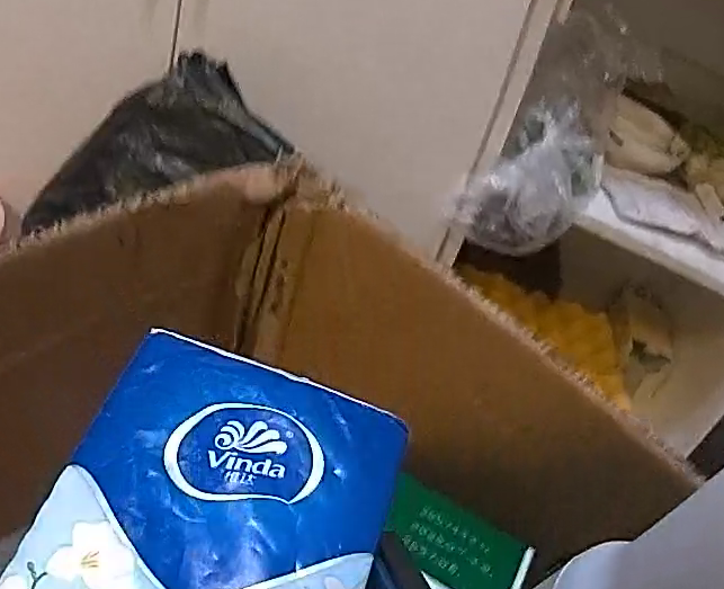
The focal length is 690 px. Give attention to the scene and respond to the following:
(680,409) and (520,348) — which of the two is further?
(680,409)

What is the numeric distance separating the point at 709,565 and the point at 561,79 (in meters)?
0.73

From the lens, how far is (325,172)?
74.3 cm

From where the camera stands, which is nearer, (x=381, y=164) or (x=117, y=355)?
(x=117, y=355)

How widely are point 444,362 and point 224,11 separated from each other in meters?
0.53

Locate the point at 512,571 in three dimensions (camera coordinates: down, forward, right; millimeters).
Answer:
(95, 232, 58)

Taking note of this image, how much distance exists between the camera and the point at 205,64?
641 millimetres

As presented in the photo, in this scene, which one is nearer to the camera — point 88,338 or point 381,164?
point 88,338

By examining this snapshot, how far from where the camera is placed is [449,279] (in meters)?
0.24

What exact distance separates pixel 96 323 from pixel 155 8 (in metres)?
0.54

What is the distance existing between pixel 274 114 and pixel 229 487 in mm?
651

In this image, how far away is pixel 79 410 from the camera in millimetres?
245

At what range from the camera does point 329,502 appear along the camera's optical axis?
0.11 meters

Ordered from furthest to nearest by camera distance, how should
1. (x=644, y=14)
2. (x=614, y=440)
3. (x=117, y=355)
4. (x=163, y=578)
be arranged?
1. (x=644, y=14)
2. (x=117, y=355)
3. (x=614, y=440)
4. (x=163, y=578)

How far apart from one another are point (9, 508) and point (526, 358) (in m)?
0.21

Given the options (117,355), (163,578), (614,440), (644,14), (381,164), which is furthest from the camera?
(644,14)

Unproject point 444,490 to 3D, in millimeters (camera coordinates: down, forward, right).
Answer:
(77, 271, 35)

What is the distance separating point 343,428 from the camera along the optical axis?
117mm

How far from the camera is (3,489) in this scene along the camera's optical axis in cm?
23.2

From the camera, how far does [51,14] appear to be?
667 millimetres

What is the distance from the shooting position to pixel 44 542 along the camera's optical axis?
0.293 ft

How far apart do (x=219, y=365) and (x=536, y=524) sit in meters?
0.17

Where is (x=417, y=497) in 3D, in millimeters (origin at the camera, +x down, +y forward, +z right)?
(72, 244, 22)
